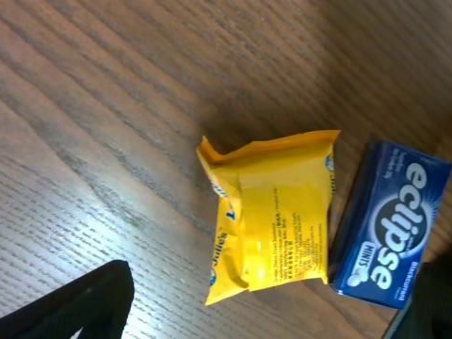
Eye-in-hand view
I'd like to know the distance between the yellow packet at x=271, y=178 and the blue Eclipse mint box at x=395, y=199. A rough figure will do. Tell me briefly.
Approximately 0.06 m.

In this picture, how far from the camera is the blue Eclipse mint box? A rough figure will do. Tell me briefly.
Roughly 0.14 m.

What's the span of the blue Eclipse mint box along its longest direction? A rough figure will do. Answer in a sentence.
It comes to about 0.08 m.

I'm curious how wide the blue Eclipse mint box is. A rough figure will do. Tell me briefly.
About 0.04 m across.

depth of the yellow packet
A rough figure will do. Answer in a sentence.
It's 0.13 m away.

